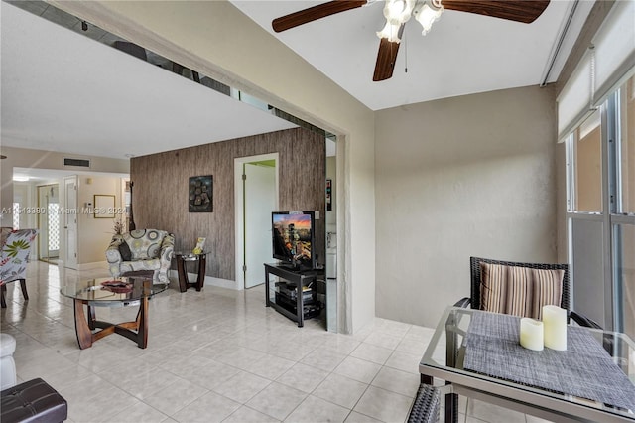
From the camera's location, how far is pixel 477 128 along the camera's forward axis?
3072 millimetres

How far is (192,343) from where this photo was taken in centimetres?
297

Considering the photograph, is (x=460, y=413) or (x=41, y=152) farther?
(x=41, y=152)

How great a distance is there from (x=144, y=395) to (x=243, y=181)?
3407 mm

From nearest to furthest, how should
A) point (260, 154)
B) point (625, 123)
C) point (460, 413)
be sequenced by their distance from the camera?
point (625, 123)
point (460, 413)
point (260, 154)

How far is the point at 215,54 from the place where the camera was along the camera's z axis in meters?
1.61

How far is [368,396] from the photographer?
2.11 metres

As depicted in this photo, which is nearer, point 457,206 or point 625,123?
point 625,123

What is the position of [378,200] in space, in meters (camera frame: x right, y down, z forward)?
(0.74, -0.14, 3.61)

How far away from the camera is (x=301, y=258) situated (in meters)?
3.66

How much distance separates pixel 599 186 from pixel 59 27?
368cm

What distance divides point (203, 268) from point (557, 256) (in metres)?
4.72

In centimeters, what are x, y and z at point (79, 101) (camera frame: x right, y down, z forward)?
(-260, -120, 325)

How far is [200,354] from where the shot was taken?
8.93 ft

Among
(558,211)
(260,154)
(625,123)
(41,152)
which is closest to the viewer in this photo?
(625,123)

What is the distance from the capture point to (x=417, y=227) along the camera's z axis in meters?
3.37

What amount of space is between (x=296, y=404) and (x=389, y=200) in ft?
7.63

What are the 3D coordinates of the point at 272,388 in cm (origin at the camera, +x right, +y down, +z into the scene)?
(-33, 131, 220)

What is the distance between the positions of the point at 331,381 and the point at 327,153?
2.17 m

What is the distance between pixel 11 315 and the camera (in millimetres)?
3742

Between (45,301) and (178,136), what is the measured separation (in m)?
3.10

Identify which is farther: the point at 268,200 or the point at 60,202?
the point at 60,202

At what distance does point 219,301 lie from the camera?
14.3 ft
